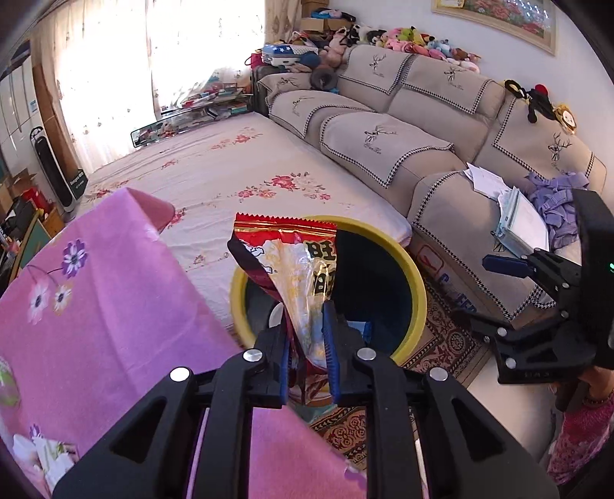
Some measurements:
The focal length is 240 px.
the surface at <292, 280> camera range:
11.2 centimeters.
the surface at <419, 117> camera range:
120.7 centimeters.
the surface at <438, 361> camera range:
80.4 centimeters.
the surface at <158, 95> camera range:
172.2 centimeters.
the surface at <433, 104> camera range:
110.9 centimeters.
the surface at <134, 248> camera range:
22.6 centimeters.
